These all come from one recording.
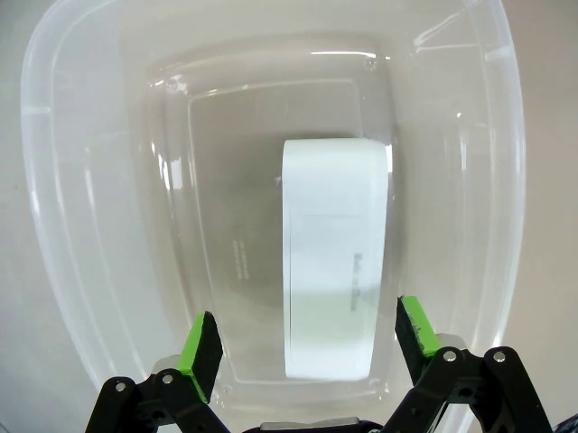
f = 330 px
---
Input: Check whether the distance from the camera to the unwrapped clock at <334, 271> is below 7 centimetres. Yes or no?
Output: no
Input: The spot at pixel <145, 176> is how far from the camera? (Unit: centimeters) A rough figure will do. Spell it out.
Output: twenty centimetres
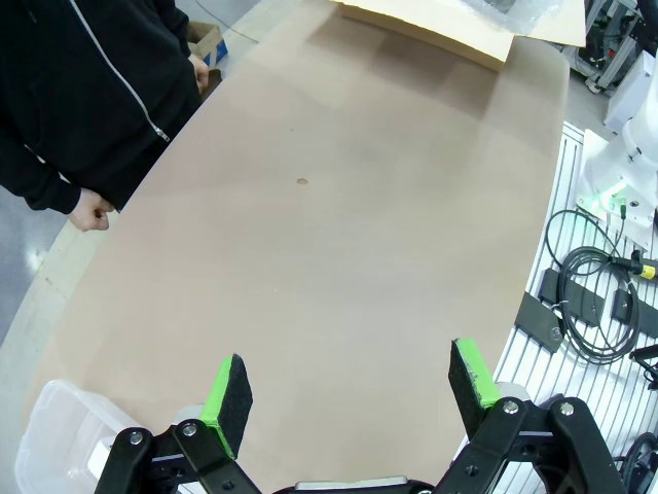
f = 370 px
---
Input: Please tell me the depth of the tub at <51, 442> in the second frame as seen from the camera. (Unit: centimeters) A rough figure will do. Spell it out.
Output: thirty-six centimetres
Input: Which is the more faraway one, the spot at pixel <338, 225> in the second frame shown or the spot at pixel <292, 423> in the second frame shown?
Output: the spot at pixel <338, 225> in the second frame shown
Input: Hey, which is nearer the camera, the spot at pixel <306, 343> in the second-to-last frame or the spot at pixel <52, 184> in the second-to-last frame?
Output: the spot at pixel <52, 184> in the second-to-last frame
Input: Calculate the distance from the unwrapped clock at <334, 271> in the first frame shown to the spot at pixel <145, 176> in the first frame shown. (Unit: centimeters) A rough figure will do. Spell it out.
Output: fourteen centimetres
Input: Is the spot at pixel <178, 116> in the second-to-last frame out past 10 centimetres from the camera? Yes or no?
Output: yes
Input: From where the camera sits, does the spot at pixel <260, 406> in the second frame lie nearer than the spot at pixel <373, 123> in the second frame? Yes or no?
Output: yes
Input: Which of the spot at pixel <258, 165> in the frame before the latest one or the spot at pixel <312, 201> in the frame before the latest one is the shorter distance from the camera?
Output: the spot at pixel <312, 201> in the frame before the latest one
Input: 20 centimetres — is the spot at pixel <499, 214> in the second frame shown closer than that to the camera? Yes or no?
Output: no
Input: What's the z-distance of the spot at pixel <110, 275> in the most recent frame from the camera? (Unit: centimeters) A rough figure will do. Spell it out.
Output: fifty centimetres
